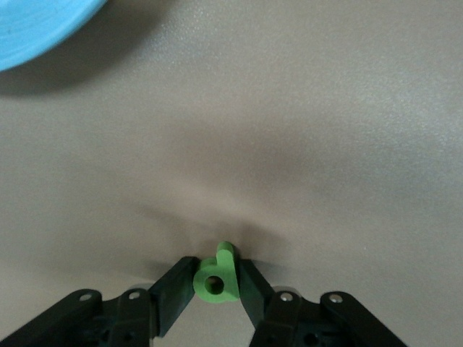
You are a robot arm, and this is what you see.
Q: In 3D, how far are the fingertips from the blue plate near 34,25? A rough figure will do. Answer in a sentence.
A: The blue plate near 34,25 sits 6 inches from the gripper's fingertips.
